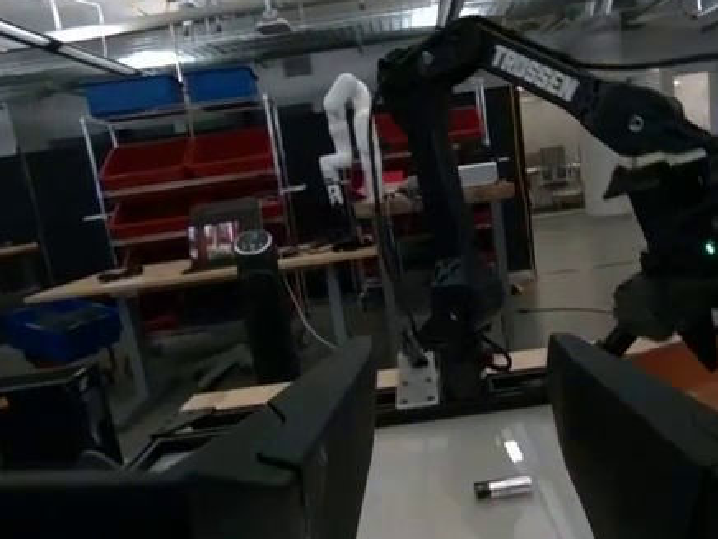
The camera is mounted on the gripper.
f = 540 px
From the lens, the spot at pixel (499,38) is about 19.9 inches away.
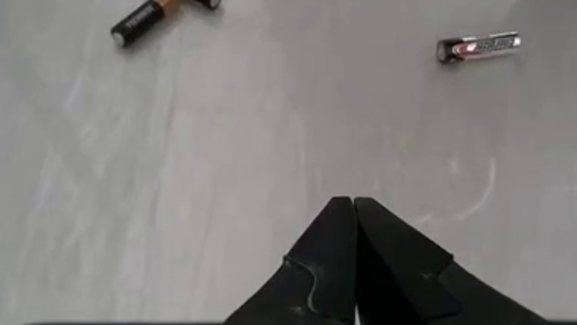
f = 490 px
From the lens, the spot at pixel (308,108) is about 10.8 inches away.
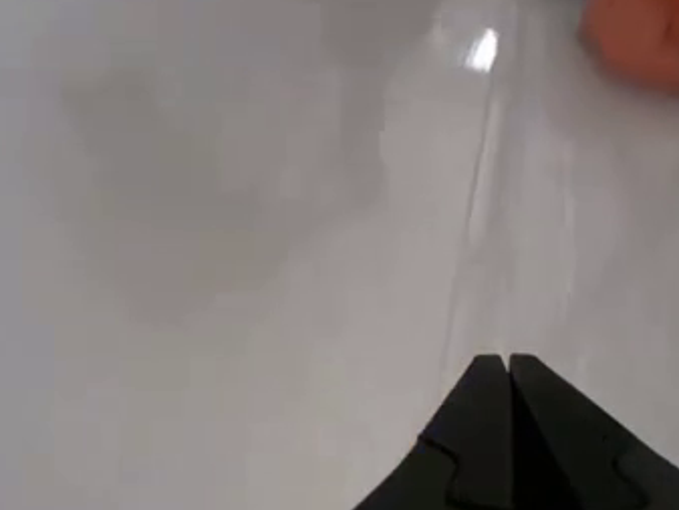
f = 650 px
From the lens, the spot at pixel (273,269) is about 11.5 inches away.
